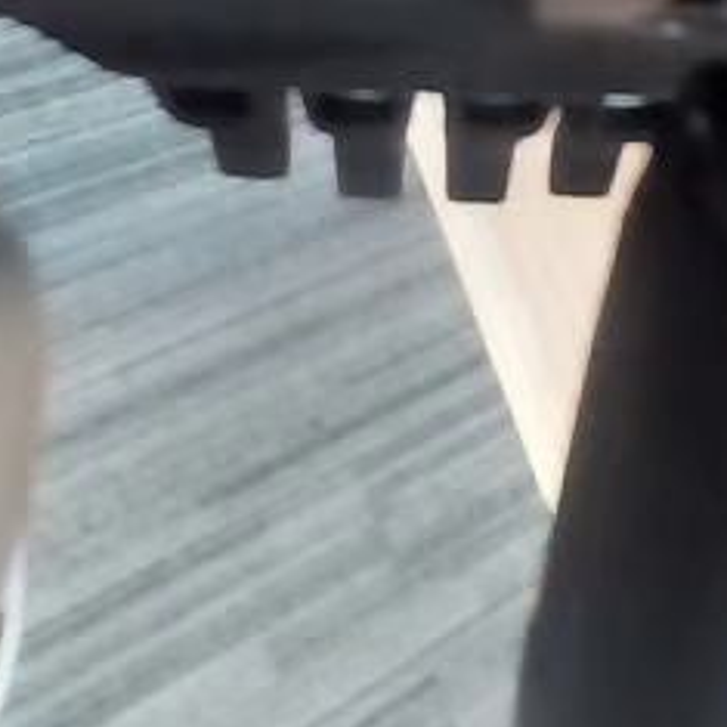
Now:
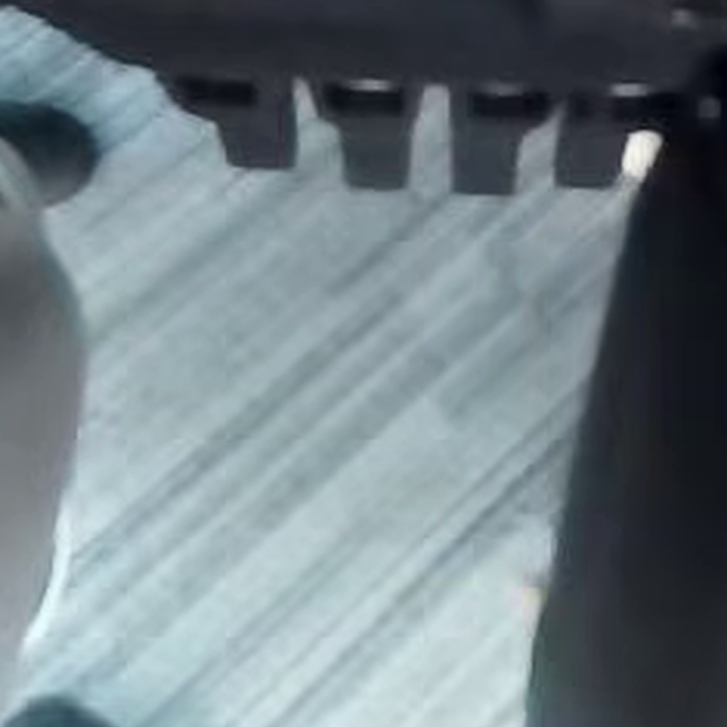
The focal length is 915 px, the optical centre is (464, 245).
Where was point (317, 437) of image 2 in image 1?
[131, 658]
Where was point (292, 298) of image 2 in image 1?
[157, 504]
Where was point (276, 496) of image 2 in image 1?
[66, 715]
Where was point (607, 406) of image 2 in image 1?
on the gripper
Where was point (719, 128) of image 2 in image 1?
on the gripper
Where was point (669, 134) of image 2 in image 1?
on the gripper
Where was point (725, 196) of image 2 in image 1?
on the gripper
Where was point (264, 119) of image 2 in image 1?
on the gripper
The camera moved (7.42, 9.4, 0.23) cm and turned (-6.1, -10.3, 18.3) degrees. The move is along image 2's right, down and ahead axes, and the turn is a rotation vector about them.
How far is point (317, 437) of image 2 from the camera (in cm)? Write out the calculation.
In image 1: (131, 658)
Lens distortion: small
With the camera's turn undone = (131, 658) rotated by (6.1, 10.3, -18.3) degrees = (433, 586)
Disparity in y = 586 - 437 = 149 px
Pixels from centre = 586 - 245 = 341 px
Depth = (focal length * move down - pixels from centre * move ahead) / disparity = (915 * 9.4 - 341 * 0.23) / 149 = (8601 - 78.43) / 149 = 8522.57 / 149 = 57.2 cm
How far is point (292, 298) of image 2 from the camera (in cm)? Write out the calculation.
In image 1: (157, 504)
Lens distortion: small
With the camera's turn undone = (157, 504) rotated by (6.1, 10.3, -18.3) degrees = (409, 448)
Disparity in y = 448 - 298 = 150 px
Pixels from centre = 448 - 245 = 203 px
Depth = (focal length * move down - pixels from centre * move ahead) / disparity = (915 * 9.4 - 203 * 0.23) / 150 = (8601 - 46.69) / 150 = 8554.31 / 150 = 57.0 cm
